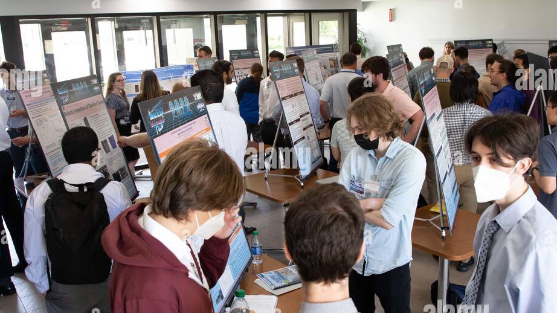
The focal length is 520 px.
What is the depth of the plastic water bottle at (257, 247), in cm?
299.2
